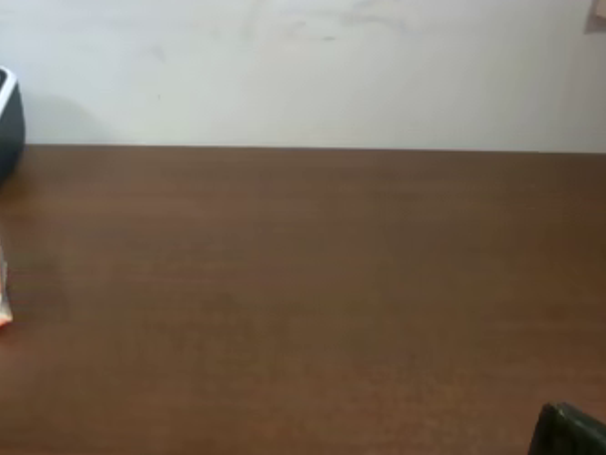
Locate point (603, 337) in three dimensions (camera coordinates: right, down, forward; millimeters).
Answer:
(190, 70, 398)

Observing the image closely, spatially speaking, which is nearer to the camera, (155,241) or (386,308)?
(386,308)

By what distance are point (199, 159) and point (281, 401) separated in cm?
32.8

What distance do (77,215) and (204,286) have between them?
0.151 metres

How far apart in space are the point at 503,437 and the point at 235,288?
0.618 ft

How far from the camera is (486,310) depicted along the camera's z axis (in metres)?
0.413

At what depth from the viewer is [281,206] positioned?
1.705 ft

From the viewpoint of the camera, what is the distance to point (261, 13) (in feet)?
1.853

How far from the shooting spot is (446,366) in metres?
0.362

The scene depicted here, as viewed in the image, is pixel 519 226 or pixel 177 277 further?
pixel 519 226

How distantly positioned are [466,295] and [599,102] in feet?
1.130

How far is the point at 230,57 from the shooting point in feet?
1.914

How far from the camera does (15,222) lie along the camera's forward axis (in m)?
0.466

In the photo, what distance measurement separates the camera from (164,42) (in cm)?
56.9

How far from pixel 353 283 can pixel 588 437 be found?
0.344m

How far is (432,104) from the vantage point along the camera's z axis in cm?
63.1

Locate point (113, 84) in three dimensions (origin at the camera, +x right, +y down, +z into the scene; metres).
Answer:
(-0.194, -0.147, 0.586)

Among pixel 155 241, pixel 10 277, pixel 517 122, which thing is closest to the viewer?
pixel 10 277

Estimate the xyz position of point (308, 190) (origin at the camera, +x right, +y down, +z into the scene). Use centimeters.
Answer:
(0.4, -3.5, 55.1)

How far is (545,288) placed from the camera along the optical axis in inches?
17.30

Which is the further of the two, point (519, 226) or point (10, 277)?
point (519, 226)

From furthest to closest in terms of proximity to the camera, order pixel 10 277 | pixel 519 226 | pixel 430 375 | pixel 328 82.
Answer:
1. pixel 328 82
2. pixel 519 226
3. pixel 10 277
4. pixel 430 375

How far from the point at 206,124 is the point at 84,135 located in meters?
0.132
